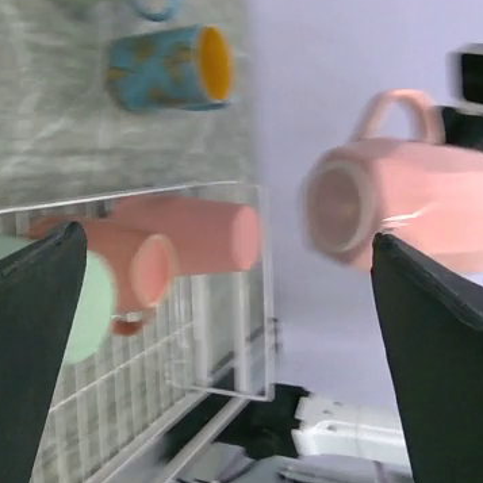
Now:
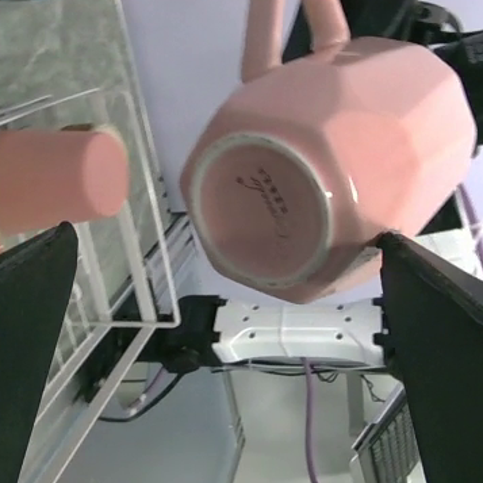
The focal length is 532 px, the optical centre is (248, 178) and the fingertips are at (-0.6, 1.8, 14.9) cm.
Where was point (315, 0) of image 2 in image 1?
[415, 114]
